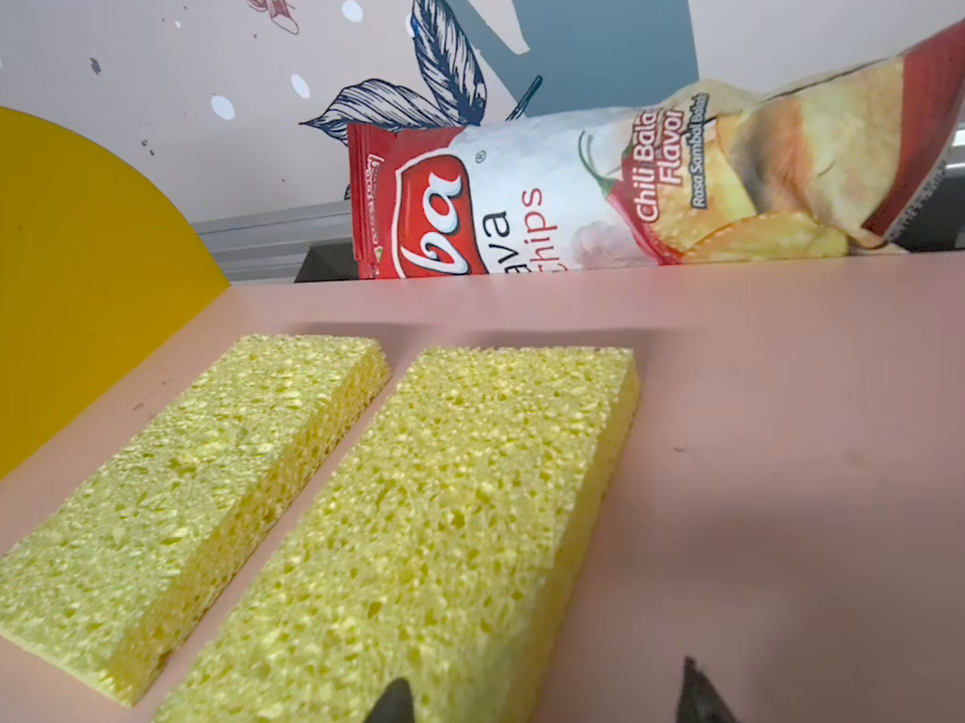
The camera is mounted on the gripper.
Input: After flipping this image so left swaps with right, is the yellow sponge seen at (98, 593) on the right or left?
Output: right
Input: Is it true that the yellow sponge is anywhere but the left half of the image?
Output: no
